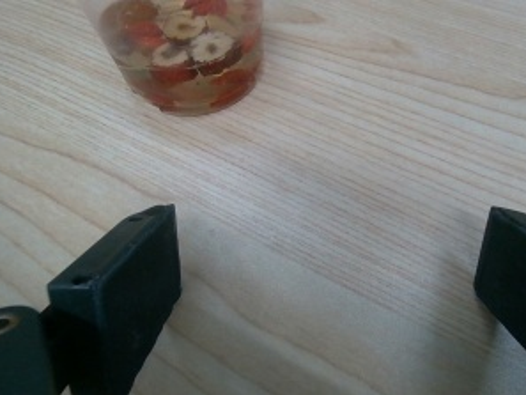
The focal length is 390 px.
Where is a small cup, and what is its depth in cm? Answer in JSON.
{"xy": [183, 46], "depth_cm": 10.6}
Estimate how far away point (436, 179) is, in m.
0.117
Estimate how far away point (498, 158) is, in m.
0.120
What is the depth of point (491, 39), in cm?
14.5
